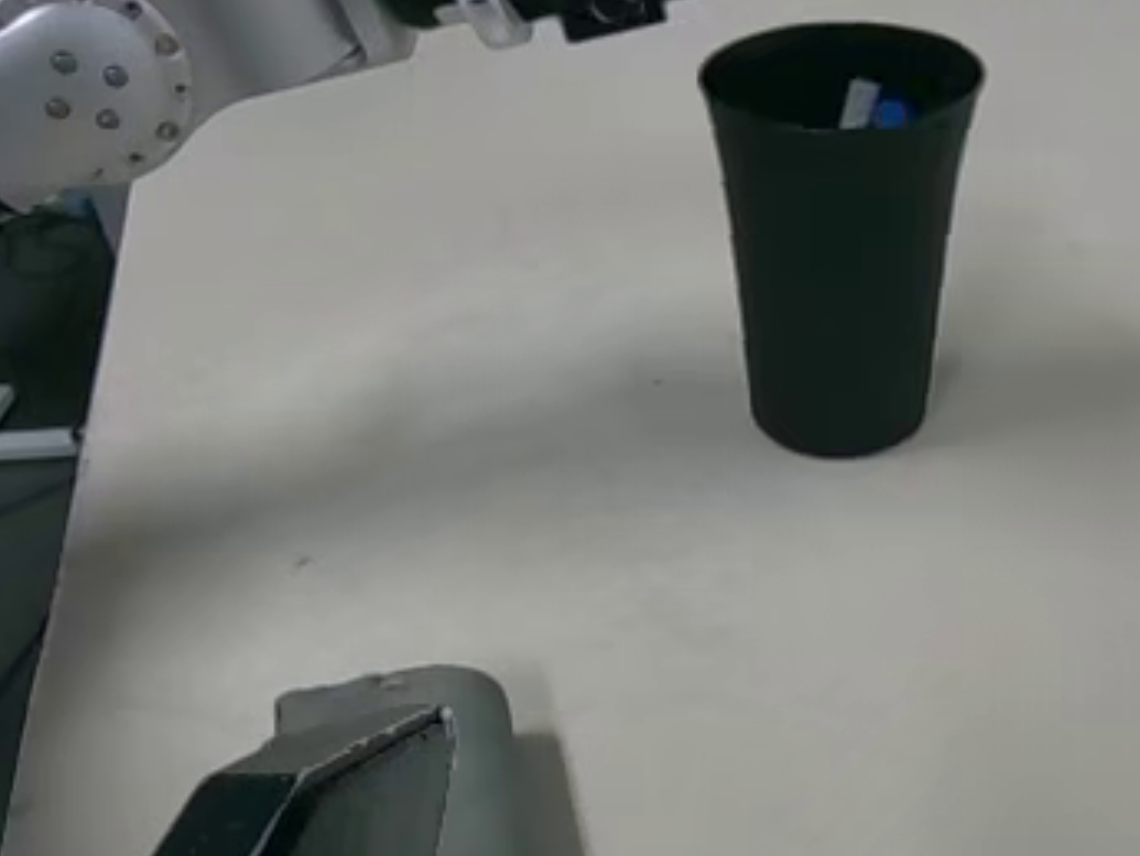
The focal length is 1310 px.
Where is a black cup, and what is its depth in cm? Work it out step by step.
Position in the image: (821, 259)
Endpoints: (842, 24), (842, 454)
Apparent size = 454 - 24 = 430 px
Real size ≈ 12.9 cm
Depth = focal length * real size / apparent size = 1310 * 12.9 / 430 = 39.3 cm
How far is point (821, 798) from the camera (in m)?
0.307
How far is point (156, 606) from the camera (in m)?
0.373
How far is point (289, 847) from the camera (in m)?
0.073
